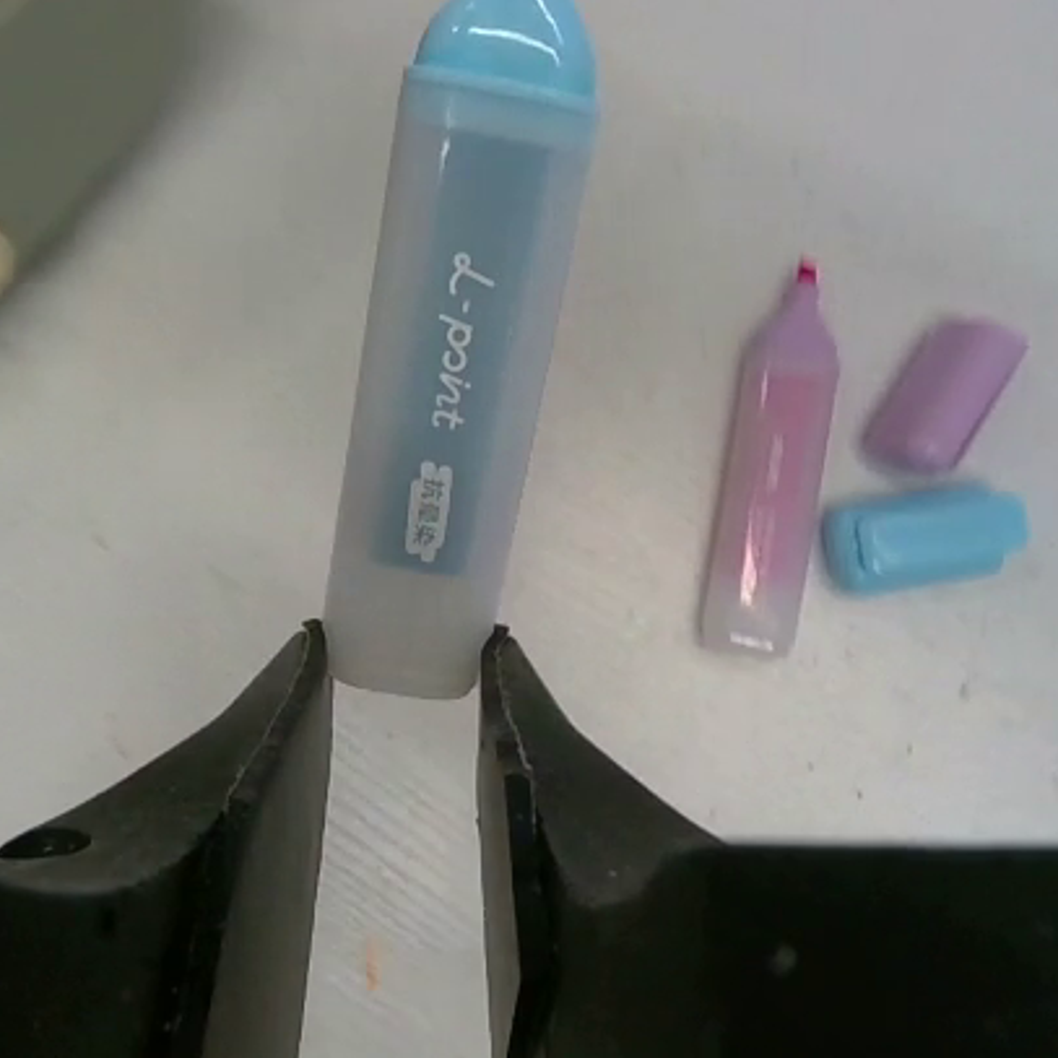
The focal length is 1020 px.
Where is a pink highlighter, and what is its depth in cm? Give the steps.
Position in the image: (788, 375)
Endpoints: (746, 651), (808, 263)
Size in pixels = sqrt((808 - 746)^2 + (651 - 263)^2) = 393 px
Physical size: about 10.4 cm
Distance = focal length * physical size / size in pixels = 1020 * 10.4 / 393 = 27.0 cm
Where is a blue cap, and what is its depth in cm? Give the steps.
Position in the image: (937, 534)
Endpoints: (824, 554), (1025, 522)
Size in pixels = sqrt((1025 - 824)^2 + (554 - 522)^2) = 204 px
Physical size: about 4.8 cm
Distance = focal length * physical size / size in pixels = 1020 * 4.8 / 204 = 24.0 cm
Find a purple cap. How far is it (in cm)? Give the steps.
Position in the image: (926, 422)
Endpoints: (899, 466), (989, 320)
Size in pixels = sqrt((989 - 899)^2 + (466 - 320)^2) = 172 px
Physical size: about 4.2 cm
Distance = focal length * physical size / size in pixels = 1020 * 4.2 / 172 = 24.9 cm
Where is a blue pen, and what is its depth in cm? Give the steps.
Position in the image: (497, 110)
Endpoints: (374, 284), (556, 314)
Size in pixels = sqrt((556 - 374)^2 + (314 - 284)^2) = 184 px
Physical size: about 2.2 cm
Distance = focal length * physical size / size in pixels = 1020 * 2.2 / 184 = 12.2 cm
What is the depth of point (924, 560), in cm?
25.2
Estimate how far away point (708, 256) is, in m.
0.276
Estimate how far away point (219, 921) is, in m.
0.073
